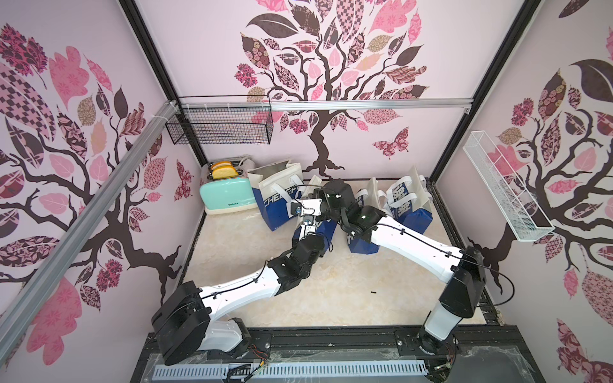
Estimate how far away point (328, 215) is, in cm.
65.2
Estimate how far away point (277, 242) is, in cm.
99.9
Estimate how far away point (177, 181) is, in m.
0.984
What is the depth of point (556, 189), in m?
0.646
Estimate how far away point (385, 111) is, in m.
0.994
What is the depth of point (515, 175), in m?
0.772
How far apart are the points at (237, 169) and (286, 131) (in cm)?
28.5
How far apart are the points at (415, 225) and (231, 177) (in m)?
0.796
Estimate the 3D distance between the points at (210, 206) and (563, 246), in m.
1.244
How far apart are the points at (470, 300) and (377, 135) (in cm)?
81.7
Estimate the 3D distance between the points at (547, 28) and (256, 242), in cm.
123.4
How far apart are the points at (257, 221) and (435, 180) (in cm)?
95.9
